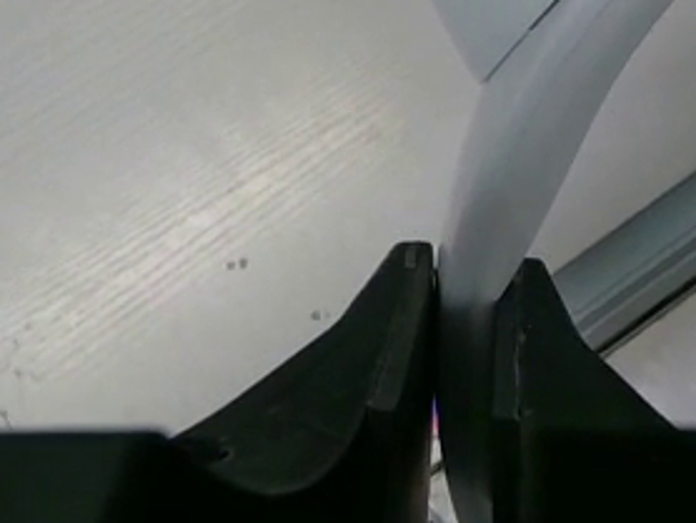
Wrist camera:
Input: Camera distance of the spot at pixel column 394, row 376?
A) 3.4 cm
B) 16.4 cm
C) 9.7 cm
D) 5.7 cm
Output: C
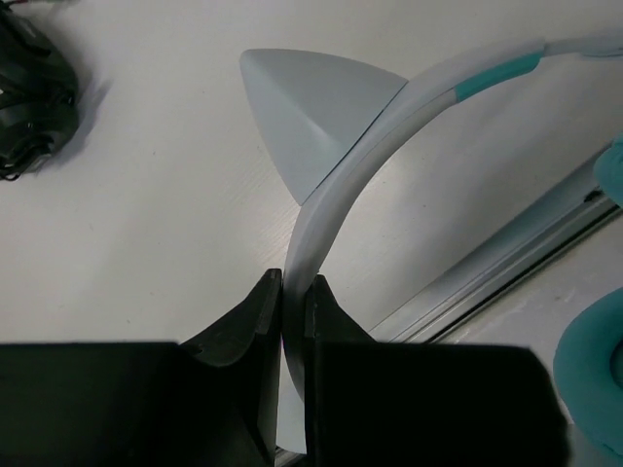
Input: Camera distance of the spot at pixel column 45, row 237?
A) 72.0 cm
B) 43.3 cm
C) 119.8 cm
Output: B
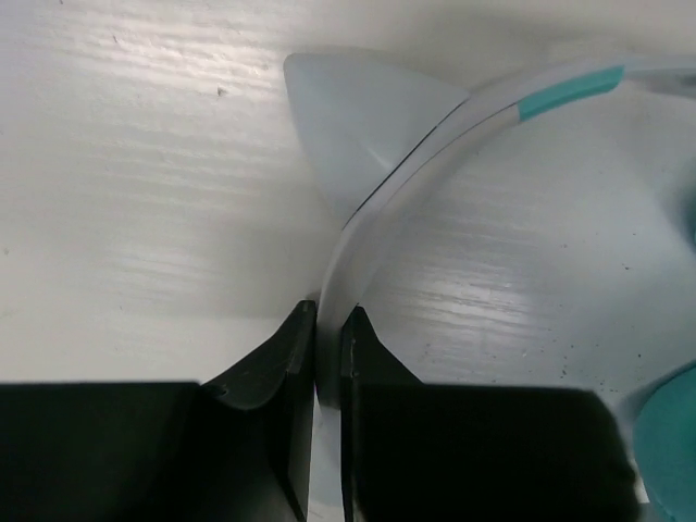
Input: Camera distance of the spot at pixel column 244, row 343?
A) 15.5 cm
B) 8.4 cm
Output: A
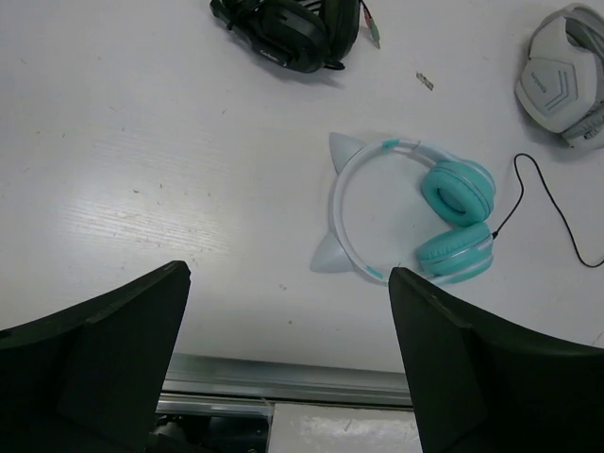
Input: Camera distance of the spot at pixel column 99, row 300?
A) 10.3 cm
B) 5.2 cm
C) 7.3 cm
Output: A
